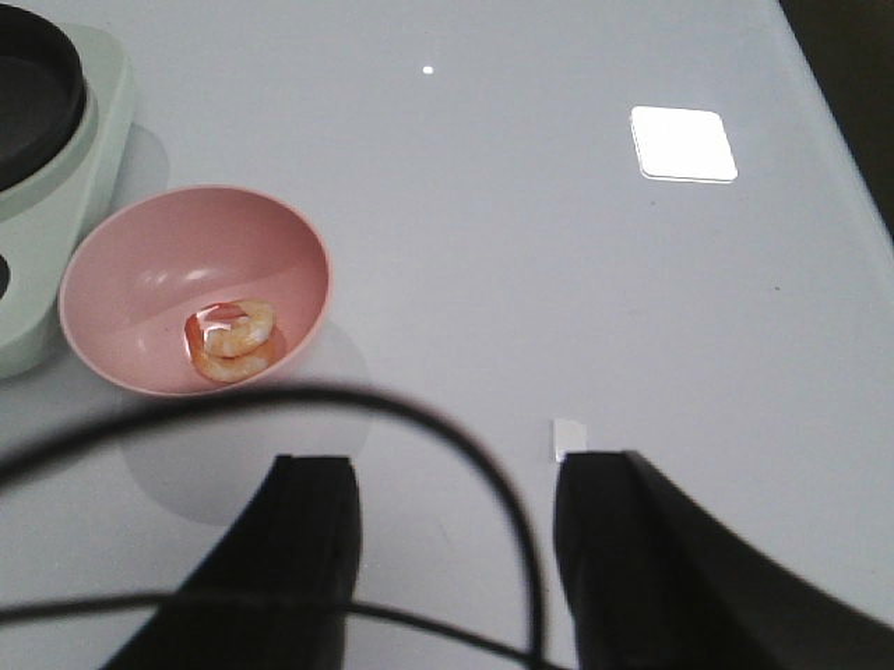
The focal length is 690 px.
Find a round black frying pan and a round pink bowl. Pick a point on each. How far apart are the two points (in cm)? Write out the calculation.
Round black frying pan: at (42, 77), depth ≈ 42.9 cm
Round pink bowl: at (185, 250), depth ≈ 40.4 cm
Difference in the image plane ≈ 14.6 cm
Depth difference = 42.9 − 40.4 = 2.5 cm
Total distance = √(difference in the image plane² + depth difference²) = √(14.6² + 2.5²) = 14.8 cm
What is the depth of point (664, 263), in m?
0.47
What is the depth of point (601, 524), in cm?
9.7
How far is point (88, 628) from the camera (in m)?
0.32
